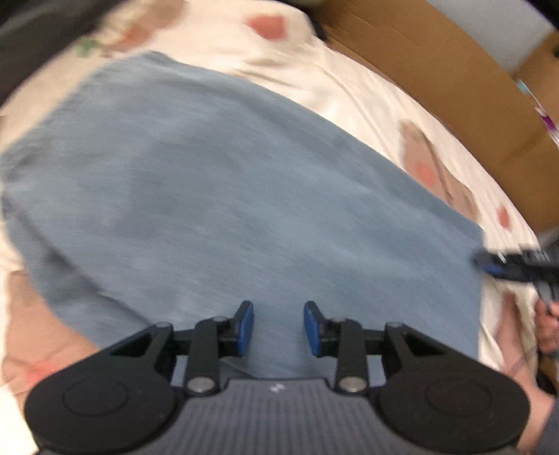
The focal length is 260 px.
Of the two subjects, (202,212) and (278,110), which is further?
(278,110)

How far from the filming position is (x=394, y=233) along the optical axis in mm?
246

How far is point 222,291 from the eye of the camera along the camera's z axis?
0.17 m

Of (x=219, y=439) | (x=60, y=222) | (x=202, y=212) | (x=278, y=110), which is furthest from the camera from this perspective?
(x=278, y=110)

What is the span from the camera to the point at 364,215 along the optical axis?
239mm

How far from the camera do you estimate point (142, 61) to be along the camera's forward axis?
0.17 m

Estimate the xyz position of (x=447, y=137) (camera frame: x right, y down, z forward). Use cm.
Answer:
(35.6, -23.4, 42.3)

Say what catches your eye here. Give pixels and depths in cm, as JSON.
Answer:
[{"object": "blue cloth", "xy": [244, 196], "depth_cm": 19.9}]

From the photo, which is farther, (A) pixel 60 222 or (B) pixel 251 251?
(B) pixel 251 251

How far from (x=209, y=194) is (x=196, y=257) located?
0.161 feet

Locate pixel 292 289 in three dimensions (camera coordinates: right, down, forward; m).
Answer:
(0.012, 0.029, 0.189)

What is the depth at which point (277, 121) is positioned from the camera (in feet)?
0.73

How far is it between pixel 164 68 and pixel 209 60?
0.10 metres

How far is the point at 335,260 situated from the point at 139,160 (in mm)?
171

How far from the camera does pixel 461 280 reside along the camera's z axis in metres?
0.27

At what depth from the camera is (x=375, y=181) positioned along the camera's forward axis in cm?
25.5

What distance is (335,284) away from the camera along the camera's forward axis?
0.20 meters

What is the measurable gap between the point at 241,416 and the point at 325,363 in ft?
0.43
